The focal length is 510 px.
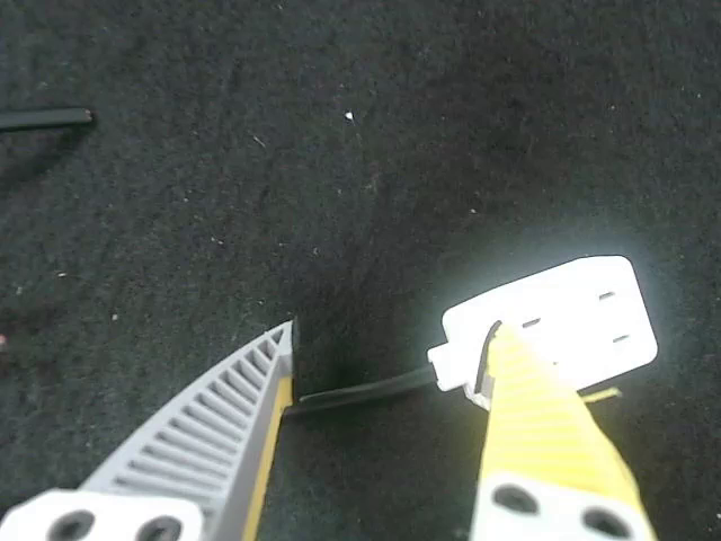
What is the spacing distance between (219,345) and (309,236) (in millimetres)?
40

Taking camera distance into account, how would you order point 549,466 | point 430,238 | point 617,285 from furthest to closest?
point 430,238, point 617,285, point 549,466

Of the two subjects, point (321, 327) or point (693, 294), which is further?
point (693, 294)

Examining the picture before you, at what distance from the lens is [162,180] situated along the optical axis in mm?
148

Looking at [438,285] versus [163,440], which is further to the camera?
[438,285]

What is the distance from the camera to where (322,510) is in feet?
0.46

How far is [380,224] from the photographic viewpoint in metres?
0.16

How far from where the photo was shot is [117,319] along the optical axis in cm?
14.0

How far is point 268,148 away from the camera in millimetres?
154

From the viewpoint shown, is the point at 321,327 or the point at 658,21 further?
the point at 658,21

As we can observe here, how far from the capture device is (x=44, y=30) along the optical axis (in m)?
0.15

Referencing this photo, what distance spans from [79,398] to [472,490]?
0.11m

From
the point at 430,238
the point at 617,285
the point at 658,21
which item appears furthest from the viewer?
the point at 658,21

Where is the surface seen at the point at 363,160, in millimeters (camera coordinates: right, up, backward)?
(5, 32, -158)

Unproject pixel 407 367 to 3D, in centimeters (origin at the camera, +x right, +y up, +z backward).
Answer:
(1.8, -3.1, -15.1)

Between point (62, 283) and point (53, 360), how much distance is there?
20 millimetres

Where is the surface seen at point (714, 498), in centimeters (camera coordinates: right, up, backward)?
(11.5, -7.3, -15.8)

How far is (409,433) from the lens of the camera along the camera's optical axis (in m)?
0.15

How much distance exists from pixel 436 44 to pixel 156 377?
0.13m

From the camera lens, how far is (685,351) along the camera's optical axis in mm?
165

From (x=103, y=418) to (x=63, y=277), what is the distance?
0.04 meters

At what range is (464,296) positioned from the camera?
0.16 m
